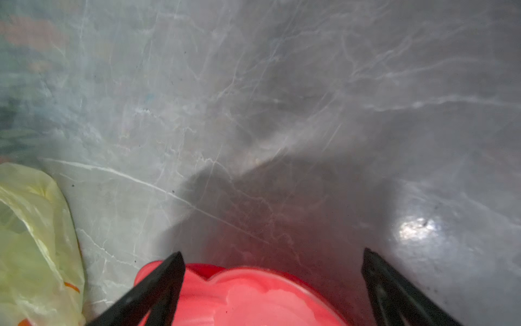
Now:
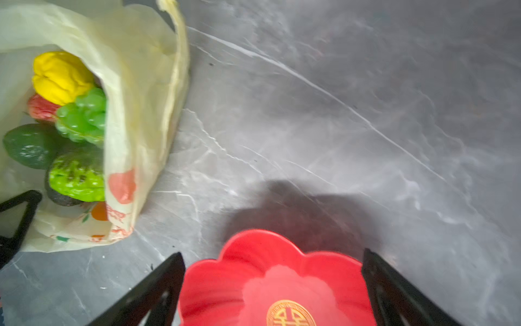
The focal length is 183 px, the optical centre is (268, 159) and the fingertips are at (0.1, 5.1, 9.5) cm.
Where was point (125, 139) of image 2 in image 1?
out of view
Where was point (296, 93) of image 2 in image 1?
[131, 192]
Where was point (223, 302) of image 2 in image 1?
out of view
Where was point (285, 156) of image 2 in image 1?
[150, 250]
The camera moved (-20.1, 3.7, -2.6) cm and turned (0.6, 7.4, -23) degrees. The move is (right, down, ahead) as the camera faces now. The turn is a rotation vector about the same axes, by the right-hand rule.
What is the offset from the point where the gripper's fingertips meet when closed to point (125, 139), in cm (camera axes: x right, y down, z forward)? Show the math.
In image 1: out of view, so can't triangulate
Estimated depth ≈ 16.3 cm
Right of the camera = (x − centre x) × depth ÷ focal length = (125 − 268) × 16.3 ÷ 183 = -12.7 cm
Down from the camera = (y − centre y) × depth ÷ focal length = (139 − 159) × 16.3 ÷ 183 = -1.8 cm
Offset = (right, down, depth) − fingertips = (-12.7, -1.8, 16.3) − (0.1, 5.1, 9.5) = (-12.8, -6.9, 6.8) cm
Between the fingers? no
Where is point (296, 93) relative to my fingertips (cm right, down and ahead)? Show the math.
In image 1: (131, 192)
Lens distortion: small
With the camera's turn undone = (131, 192) rotated by (-0.6, -7.4, 23) degrees = (88, 130)
Parallax in x = 88 − 296 = -208 px
Pixels from centre = 88 − 268 = -180 px
Depth = (focal length × move right − pixels from centre × move ahead) ÷ parallax = (183 × (-20.1) − (-180) × (-2.6)) ÷ (-208) = (-3678.3 − 468) ÷ (-208) = -4146.3 ÷ (-208) = 19.9 cm
Right of the camera ≈ 3.1 cm
Down from the camera ≈ -6.7 cm
Offset = (right, down, depth) − fingertips = (3.1, -6.7, 19.9) − (0.1, 5.1, 9.5) = (3.0, -11.8, 10.4) cm
Between the fingers? no
